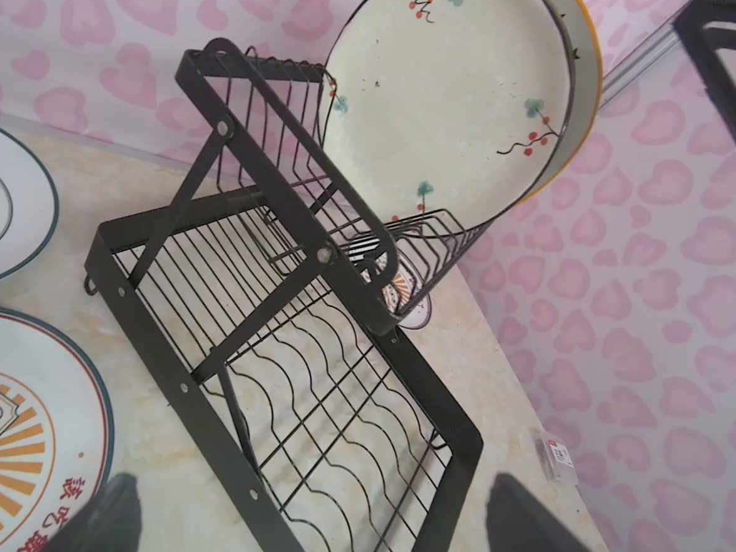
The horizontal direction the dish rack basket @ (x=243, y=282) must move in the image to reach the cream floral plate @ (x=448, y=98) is right.
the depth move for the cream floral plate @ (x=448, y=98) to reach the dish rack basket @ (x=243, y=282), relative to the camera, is farther
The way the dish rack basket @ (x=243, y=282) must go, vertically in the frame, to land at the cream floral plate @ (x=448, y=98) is up.
